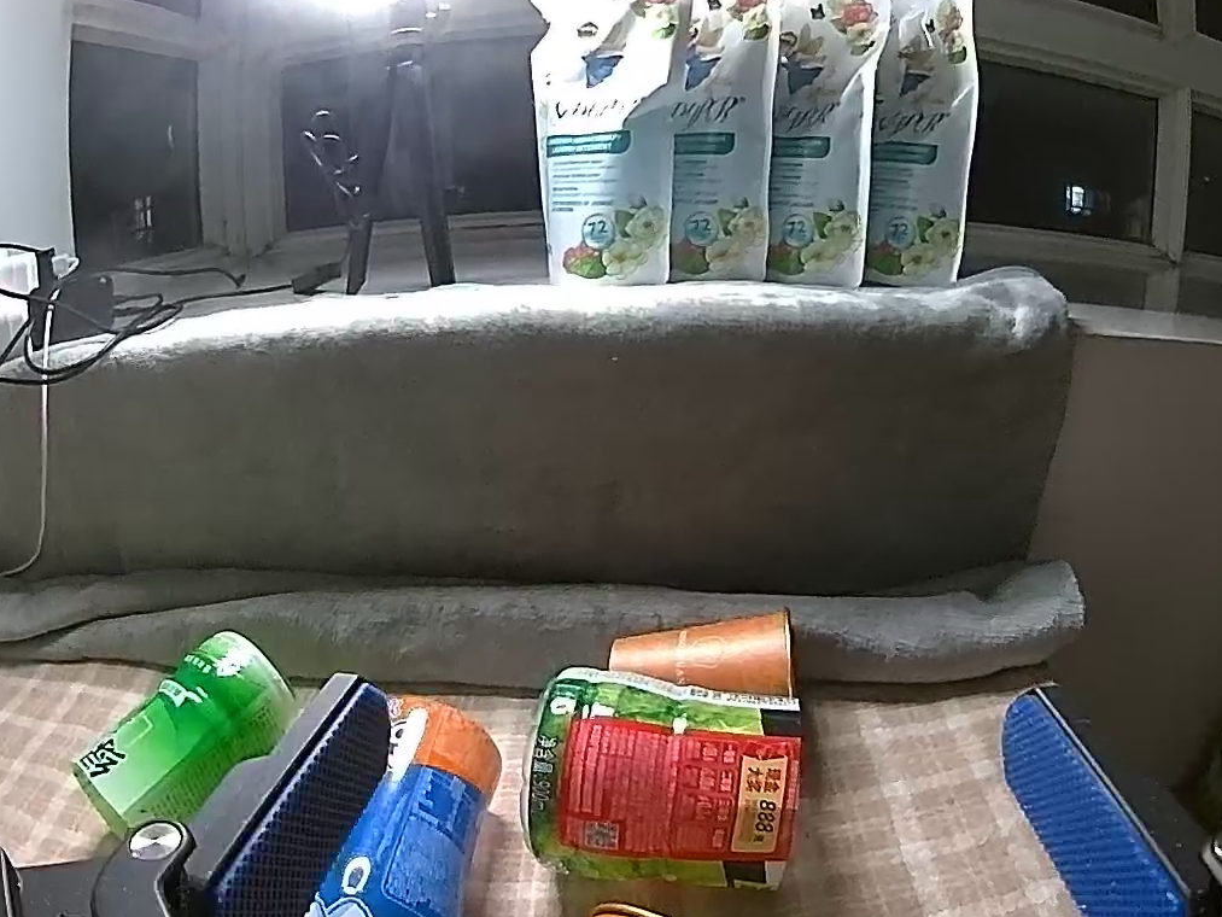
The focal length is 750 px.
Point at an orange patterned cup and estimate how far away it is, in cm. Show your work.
Position in the image: (749, 652)
Endpoints: (609, 663), (791, 653)
Size in pixels = √((791 − 609)² + (663 − 653)²) = 182 px
Physical size ≈ 8.3 cm
Distance = focal length × physical size ÷ size in pixels = 750 × 8.3 ÷ 182 = 34.2 cm
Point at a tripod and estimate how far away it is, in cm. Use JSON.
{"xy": [401, 107], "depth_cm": 40.2}
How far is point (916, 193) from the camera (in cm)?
46.3
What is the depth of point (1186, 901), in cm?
5.7
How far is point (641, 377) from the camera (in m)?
0.370
